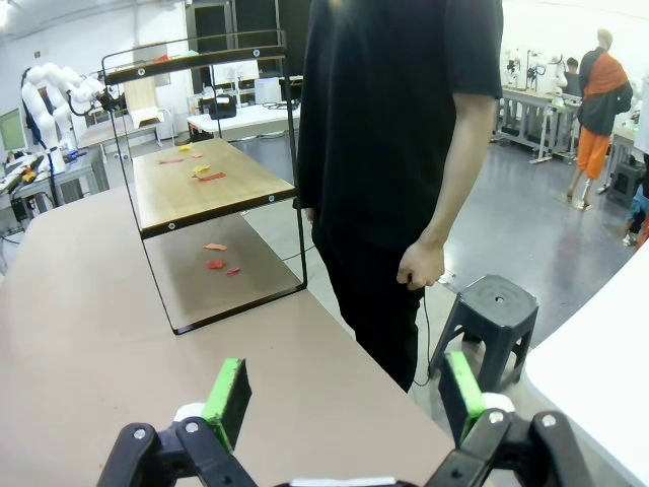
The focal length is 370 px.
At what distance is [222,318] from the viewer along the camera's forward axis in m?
0.497

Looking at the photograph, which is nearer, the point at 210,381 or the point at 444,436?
the point at 444,436

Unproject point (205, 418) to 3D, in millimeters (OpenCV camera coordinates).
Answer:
(-39, 53, 106)

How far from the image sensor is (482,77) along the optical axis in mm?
433

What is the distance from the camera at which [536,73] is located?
367.4 centimetres

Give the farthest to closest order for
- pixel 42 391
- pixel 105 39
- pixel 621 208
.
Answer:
pixel 105 39
pixel 621 208
pixel 42 391

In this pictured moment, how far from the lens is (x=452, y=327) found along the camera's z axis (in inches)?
47.10

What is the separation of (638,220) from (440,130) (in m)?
2.603

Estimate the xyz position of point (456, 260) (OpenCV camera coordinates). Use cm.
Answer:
(78.6, 3.3, 208.5)

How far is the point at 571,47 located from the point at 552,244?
384.7 centimetres

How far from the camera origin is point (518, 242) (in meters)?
2.211

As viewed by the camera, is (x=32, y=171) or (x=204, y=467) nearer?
(x=204, y=467)

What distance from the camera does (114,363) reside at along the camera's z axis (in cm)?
41.9

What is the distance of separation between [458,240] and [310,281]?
39.45 inches

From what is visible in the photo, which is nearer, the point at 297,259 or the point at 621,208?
the point at 297,259

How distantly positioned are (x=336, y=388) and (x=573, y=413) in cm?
27.9

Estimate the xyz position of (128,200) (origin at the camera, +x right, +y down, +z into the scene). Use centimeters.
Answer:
(-56.3, -15.5, 93.0)

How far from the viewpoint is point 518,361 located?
1272 millimetres

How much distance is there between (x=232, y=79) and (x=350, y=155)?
15.898ft

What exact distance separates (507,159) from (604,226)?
1.644 metres

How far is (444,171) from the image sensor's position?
526 mm

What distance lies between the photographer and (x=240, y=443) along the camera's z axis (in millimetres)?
330

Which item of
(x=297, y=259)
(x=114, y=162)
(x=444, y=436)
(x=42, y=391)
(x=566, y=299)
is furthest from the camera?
(x=114, y=162)
